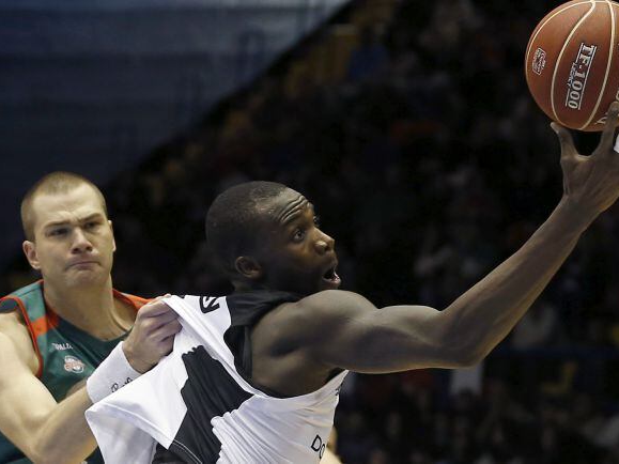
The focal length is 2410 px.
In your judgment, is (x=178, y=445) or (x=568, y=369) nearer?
(x=178, y=445)

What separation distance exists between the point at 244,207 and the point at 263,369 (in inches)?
19.3

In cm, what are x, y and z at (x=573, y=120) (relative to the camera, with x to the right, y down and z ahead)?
(75, -32, 683)

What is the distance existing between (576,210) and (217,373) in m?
1.53

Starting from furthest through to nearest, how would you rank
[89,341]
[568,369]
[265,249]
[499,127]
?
[499,127] → [568,369] → [89,341] → [265,249]

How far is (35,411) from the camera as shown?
7768mm

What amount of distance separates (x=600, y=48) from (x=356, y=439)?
43.9 ft

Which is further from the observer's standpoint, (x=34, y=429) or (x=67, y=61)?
(x=67, y=61)

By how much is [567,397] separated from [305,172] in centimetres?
721

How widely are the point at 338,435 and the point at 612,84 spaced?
13.8 m

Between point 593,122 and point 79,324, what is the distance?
299 centimetres

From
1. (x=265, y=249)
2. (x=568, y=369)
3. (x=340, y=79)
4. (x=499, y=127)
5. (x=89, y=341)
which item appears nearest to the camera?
(x=265, y=249)

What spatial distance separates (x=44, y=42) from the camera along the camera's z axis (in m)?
26.9

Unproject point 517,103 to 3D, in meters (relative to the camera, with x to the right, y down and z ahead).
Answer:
(2.18, -1.35, 25.13)

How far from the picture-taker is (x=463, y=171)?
983 inches

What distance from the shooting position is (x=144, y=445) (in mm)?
7050

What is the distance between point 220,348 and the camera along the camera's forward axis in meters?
6.66

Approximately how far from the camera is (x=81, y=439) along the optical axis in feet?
24.4

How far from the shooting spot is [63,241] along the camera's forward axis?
8881 mm

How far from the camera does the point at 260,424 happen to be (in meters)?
6.52

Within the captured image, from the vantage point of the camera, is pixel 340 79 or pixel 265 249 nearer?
pixel 265 249

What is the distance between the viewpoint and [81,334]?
359 inches

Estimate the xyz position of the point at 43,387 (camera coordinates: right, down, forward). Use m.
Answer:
(-0.90, 0.52, 8.11)
